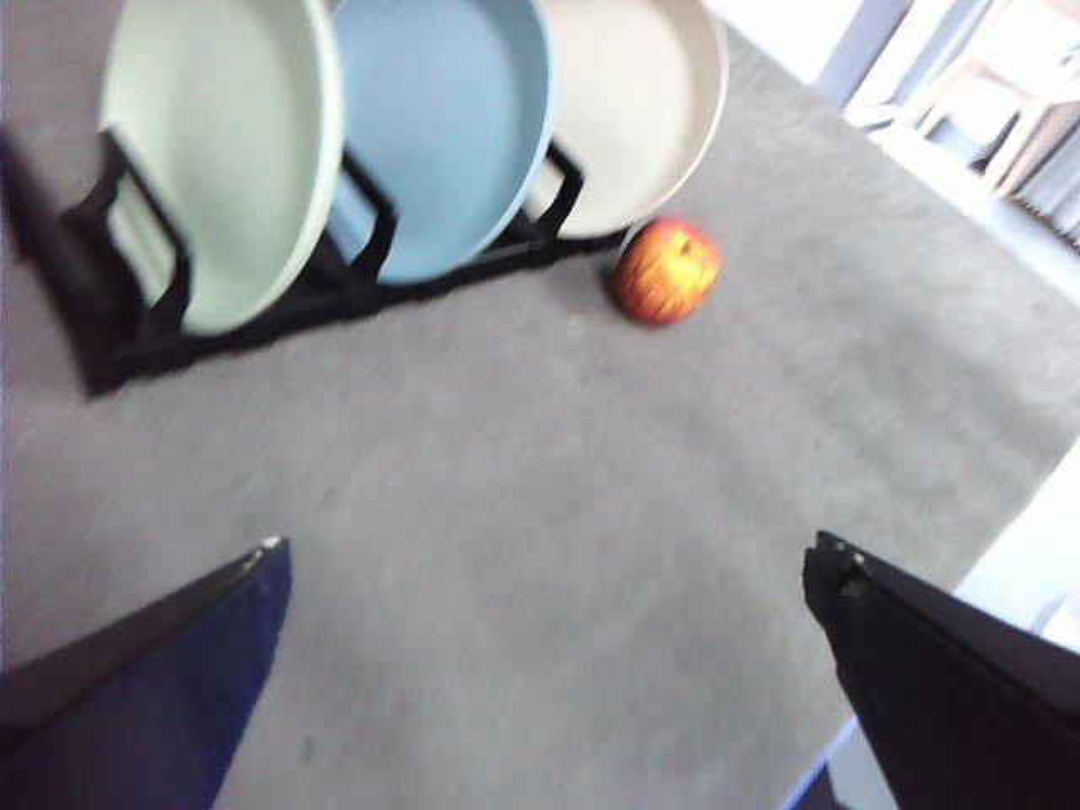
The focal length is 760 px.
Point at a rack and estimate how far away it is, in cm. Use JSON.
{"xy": [125, 338], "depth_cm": 39.3}
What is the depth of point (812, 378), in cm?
60.0
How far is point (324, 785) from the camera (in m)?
0.32
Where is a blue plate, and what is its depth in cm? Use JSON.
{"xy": [448, 76], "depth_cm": 47.3}
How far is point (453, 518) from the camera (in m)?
0.41
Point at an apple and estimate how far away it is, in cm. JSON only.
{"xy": [669, 265], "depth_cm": 53.2}
